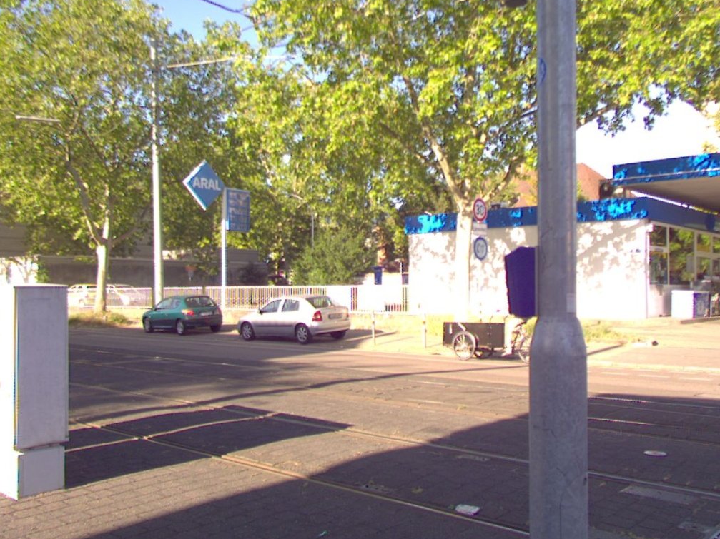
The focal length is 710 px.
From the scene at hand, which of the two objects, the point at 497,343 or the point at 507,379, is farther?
the point at 497,343

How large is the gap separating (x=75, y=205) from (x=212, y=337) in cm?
1209

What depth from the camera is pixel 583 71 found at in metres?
1.94

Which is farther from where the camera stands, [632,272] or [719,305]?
[719,305]

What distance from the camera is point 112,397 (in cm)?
938

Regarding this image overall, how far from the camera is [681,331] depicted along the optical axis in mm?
19674

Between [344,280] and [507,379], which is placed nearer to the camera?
[507,379]

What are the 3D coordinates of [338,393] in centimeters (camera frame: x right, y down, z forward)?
(-28, 160, 945)

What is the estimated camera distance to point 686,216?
2541 centimetres

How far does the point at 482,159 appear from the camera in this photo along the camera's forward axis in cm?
2018

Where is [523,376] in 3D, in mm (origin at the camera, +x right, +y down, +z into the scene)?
(2697, 1714, 11671)

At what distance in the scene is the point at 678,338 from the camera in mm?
18598

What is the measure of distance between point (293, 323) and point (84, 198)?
1449 cm

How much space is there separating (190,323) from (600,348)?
14.5m

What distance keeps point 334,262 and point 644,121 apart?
50.2 ft

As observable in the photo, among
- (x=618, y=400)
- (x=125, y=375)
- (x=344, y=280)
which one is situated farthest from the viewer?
(x=344, y=280)

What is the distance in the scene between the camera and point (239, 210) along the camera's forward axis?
32243 millimetres

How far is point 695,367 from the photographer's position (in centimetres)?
1396

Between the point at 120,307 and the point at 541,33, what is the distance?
3691 cm

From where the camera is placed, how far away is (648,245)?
22826 mm

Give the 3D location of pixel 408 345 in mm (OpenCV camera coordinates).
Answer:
(1338, 2056, 19602)

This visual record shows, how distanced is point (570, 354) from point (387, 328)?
8892 mm

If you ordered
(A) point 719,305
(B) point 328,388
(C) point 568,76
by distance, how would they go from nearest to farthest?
(C) point 568,76, (B) point 328,388, (A) point 719,305
